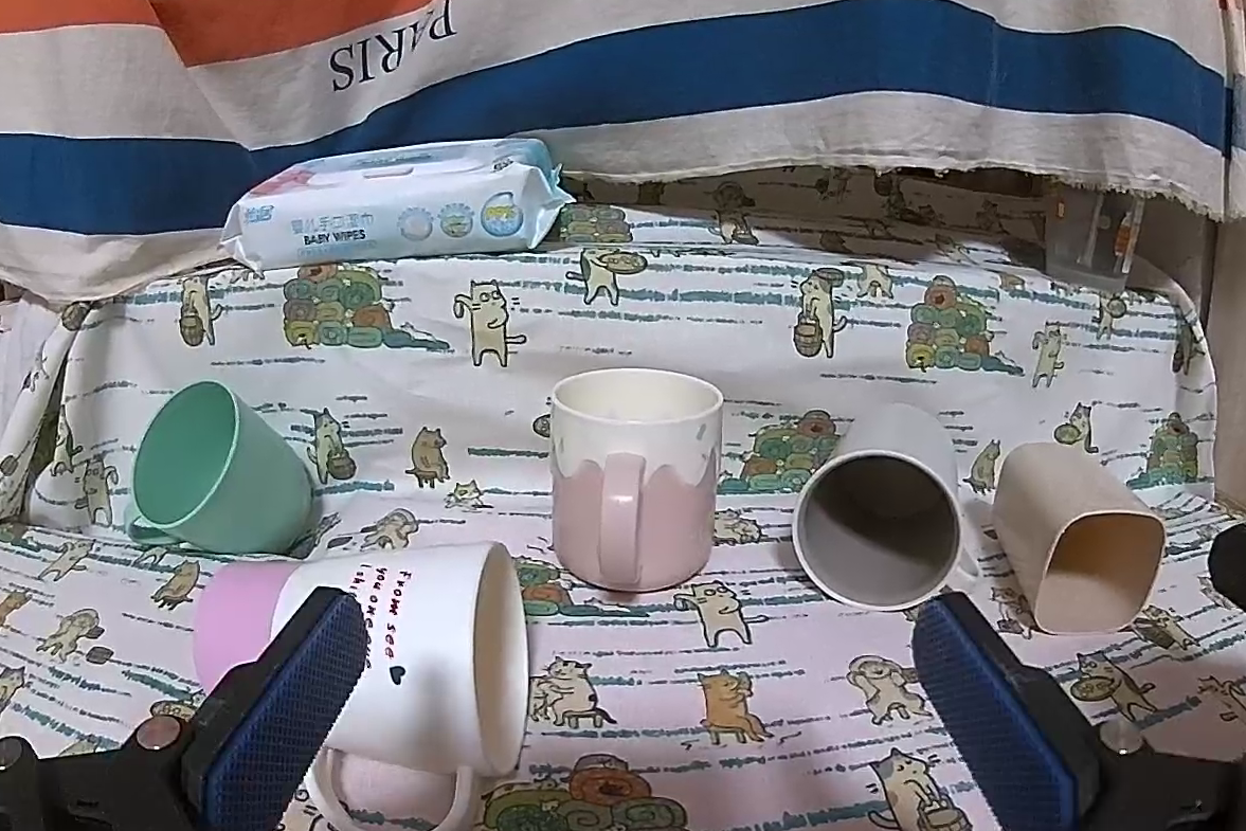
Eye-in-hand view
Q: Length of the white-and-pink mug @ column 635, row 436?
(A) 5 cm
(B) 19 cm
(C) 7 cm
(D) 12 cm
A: D
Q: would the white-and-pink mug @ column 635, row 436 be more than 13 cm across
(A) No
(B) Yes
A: A
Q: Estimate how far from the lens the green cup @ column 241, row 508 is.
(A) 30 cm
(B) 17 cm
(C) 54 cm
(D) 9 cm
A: A
